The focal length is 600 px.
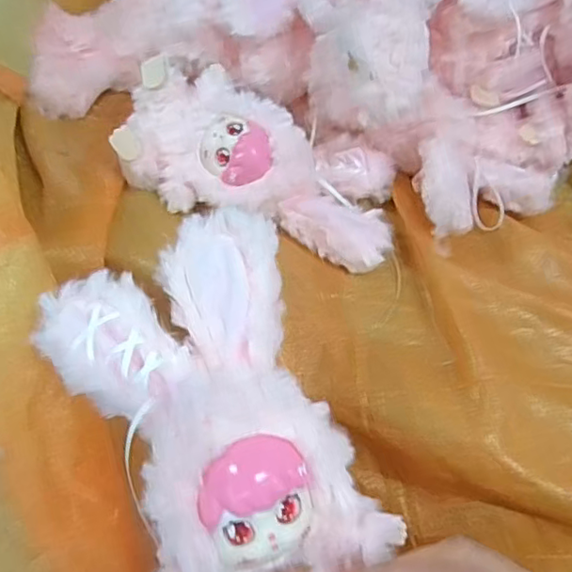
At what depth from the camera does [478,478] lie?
368 millimetres

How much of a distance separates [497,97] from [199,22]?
0.826 ft

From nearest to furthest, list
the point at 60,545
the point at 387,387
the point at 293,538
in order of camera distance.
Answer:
the point at 293,538, the point at 60,545, the point at 387,387

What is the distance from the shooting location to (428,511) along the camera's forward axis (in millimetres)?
416

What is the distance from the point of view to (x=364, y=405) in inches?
15.12

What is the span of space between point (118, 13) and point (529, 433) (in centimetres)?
49.0

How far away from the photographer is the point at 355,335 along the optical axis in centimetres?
41.3

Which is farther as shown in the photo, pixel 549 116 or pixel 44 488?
pixel 549 116

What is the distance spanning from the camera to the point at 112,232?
459 mm

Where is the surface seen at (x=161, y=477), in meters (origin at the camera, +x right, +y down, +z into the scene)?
(-0.055, 0.084, 0.257)

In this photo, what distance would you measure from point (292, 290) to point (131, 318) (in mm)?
157

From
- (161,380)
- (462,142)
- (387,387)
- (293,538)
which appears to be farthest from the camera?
(462,142)

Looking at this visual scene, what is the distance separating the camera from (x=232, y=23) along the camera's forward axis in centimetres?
50.0

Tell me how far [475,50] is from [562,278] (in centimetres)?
19.6

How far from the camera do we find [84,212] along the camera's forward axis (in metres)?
0.46

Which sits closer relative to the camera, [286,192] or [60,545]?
[60,545]

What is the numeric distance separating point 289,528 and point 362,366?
0.16 m

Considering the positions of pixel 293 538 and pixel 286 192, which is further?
pixel 286 192

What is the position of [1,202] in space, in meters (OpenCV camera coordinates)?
(-0.174, -0.051, 0.366)

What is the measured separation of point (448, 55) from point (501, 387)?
10.62 inches

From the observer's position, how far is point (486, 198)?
0.48m

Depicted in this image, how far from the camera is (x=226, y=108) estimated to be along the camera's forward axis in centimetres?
46.8

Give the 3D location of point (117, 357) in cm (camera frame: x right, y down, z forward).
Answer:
(-8.2, 3.5, 28.6)
